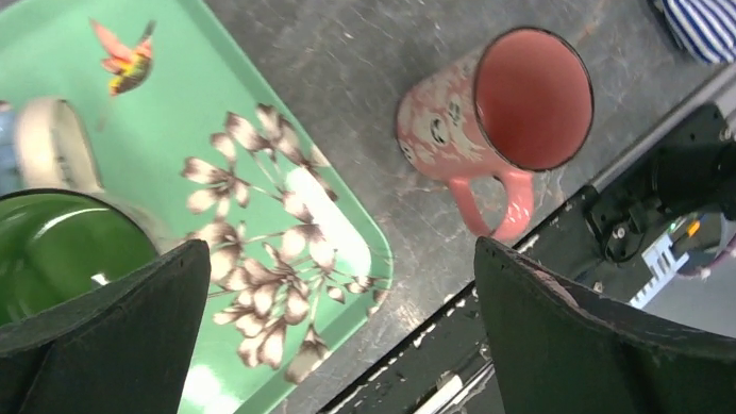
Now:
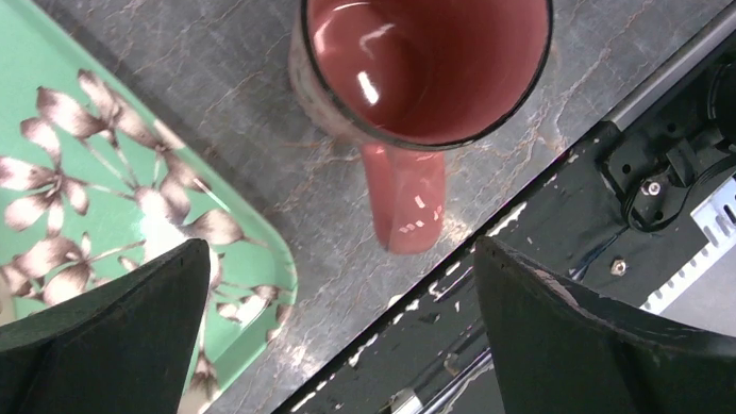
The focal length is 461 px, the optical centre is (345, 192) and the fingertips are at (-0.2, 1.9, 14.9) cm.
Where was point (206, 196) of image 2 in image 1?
[333, 204]
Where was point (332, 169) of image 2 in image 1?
[415, 196]
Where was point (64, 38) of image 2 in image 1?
[260, 80]
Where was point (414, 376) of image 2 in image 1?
[458, 359]
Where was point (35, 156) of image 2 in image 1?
[217, 160]
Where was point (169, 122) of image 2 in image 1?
[318, 147]
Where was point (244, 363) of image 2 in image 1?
[345, 334]
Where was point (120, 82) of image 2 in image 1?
[292, 115]
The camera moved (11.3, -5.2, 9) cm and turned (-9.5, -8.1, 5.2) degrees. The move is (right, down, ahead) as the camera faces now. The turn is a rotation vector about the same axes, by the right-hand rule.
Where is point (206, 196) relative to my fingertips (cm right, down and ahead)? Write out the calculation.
Same point in image 1: (333, 204)
Lens distortion: small
With the camera's turn undone = (333, 204) rotated by (9.5, 8.1, -5.2) degrees = (396, 125)
Shift in x = 396 − 206 = 190 px
Pixels from centre = 396 − 345 = 51 px
Depth = (focal length × move right − pixels from centre × move ahead) / shift = (461 × 11.3 − 51 × 9) / 190 = (5209.3 − 459) / 190 = 4750.3 / 190 = 25.0 cm
Right of the camera = (x − centre x) × depth / focal length = (206 − 345) × 25.0 / 461 = -7.5 cm
Down from the camera = (y − centre y) × depth / focal length = (196 − 192) × 25.0 / 461 = 0.2 cm
Offset = (right, down, depth) − fingertips = (-7.5, 0.2, 25.0) − (-0.2, 1.9, 14.9) = (-7.3, -1.7, 10.1) cm
Between the fingers? no
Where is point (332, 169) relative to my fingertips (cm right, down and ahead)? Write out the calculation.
Same point in image 1: (415, 196)
Lens distortion: small
With the camera's turn undone = (415, 196) rotated by (9.5, 8.1, -5.2) degrees = (482, 108)
Shift in x = 482 − 332 = 150 px
Pixels from centre = 482 − 345 = 137 px
Depth = (focal length × move right − pixels from centre × move ahead) / shift = (461 × 11.3 − 137 × 9) / 150 = (5209.3 − 1233) / 150 = 3976.3 / 150 = 26.5 cm
Right of the camera = (x − centre x) × depth / focal length = (332 − 345) × 26.5 / 461 = -0.7 cm
Down from the camera = (y − centre y) × depth / focal length = (169 − 192) × 26.5 / 461 = -1.3 cm
Offset = (right, down, depth) − fingertips = (-0.7, -1.3, 26.5) − (-0.2, 1.9, 14.9) = (-0.5, -3.2, 11.6) cm
Between the fingers? no
